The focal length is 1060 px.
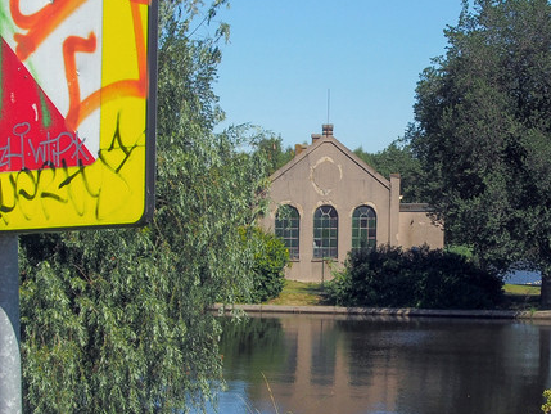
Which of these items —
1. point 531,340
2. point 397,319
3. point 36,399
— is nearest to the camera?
point 36,399

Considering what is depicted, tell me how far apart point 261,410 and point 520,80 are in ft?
71.8

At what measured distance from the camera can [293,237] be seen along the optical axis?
43809 mm

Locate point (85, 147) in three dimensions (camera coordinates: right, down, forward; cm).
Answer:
(-37, -12, 214)

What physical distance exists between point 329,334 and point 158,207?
18.7 m

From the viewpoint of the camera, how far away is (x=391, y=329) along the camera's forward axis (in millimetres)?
31350

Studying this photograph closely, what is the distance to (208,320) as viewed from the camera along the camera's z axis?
12.0 m

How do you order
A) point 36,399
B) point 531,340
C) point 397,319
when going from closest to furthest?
point 36,399, point 531,340, point 397,319

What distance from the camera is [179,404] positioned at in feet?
38.6

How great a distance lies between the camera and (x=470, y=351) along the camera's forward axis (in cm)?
2563

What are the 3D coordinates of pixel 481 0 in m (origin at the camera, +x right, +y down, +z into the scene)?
(7.23, -7.26, 36.55)

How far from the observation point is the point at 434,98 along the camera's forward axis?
36.3 metres

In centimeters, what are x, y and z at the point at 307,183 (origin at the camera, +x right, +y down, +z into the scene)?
(135, -96, 4303)

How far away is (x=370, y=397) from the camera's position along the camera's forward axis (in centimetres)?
1844

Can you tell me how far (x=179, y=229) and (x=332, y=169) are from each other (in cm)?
3142

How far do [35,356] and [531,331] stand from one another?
73.1 feet

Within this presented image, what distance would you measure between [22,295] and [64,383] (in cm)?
97

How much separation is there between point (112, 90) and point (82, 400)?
9.42 metres

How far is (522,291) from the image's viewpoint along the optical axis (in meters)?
41.0

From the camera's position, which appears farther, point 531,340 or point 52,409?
point 531,340

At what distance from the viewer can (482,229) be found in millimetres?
34359

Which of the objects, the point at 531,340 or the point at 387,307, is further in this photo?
the point at 387,307
